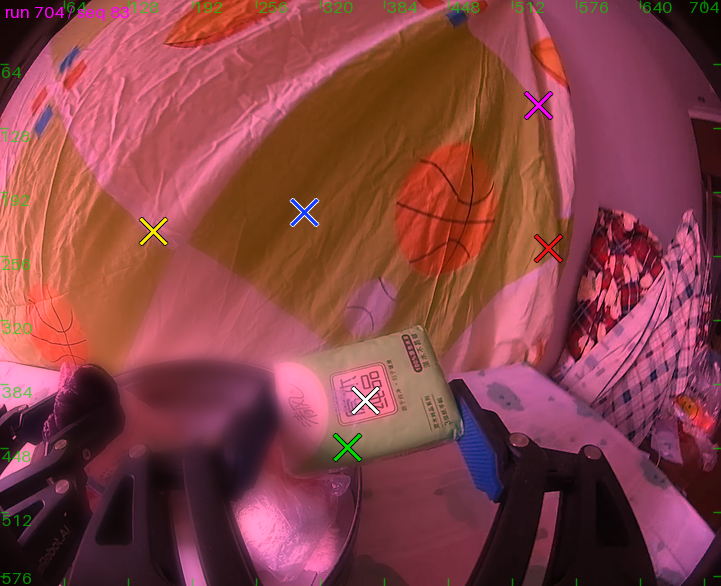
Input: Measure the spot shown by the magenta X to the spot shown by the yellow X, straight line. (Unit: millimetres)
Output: 511 mm
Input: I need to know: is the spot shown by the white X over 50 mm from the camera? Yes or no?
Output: yes
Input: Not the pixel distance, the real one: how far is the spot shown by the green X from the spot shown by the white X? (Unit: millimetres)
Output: 19 mm
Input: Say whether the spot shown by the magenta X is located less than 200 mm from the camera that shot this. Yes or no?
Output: no
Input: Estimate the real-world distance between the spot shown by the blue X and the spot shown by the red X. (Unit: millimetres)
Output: 315 mm
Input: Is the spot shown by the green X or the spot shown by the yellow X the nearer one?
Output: the spot shown by the green X
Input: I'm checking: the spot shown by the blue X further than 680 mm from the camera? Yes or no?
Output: no
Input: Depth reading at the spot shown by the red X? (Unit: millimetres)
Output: 309 mm
